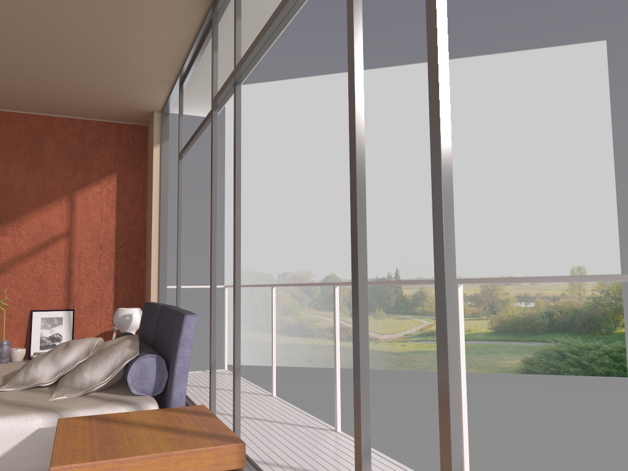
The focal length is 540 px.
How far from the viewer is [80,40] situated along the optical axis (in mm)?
4620

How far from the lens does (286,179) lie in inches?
948

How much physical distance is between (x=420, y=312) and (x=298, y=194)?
7.26 meters

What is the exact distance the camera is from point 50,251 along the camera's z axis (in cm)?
642

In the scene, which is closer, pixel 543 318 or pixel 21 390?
pixel 21 390

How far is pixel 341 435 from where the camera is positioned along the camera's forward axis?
3.59 m

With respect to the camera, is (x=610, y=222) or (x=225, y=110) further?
(x=225, y=110)

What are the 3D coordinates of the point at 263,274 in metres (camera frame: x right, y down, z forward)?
(-2.23, 1.72, 24.01)

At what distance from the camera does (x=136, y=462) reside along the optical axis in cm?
159

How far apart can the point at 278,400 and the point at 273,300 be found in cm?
87

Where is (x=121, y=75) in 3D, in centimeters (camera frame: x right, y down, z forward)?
(-190, -158, 539)

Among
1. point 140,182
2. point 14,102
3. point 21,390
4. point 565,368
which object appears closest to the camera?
point 21,390

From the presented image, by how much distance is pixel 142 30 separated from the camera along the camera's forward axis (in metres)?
4.45

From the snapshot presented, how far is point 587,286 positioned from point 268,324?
505 inches

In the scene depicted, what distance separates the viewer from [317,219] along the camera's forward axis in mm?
23520

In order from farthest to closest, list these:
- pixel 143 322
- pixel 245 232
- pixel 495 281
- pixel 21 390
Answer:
pixel 245 232 > pixel 143 322 > pixel 21 390 > pixel 495 281

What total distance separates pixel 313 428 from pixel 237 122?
7.03 feet

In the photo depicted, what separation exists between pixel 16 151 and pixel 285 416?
181 inches

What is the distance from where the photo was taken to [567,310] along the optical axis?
2043 cm

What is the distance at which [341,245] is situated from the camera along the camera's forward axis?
23123 mm

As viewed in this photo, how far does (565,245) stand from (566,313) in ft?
8.41

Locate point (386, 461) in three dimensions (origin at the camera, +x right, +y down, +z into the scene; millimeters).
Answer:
(404, 1268, 3050)

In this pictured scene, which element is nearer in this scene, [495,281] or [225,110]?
[495,281]
